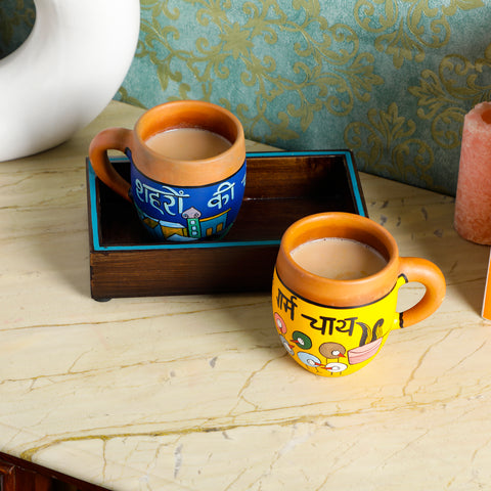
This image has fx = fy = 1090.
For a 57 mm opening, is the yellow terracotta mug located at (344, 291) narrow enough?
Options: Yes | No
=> No
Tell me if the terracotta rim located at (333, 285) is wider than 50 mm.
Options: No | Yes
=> Yes
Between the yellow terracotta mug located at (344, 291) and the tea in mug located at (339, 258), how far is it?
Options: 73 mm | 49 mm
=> 49 mm
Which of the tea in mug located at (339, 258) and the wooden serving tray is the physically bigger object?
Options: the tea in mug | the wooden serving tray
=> the wooden serving tray
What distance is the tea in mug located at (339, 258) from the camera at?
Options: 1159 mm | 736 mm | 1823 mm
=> 736 mm
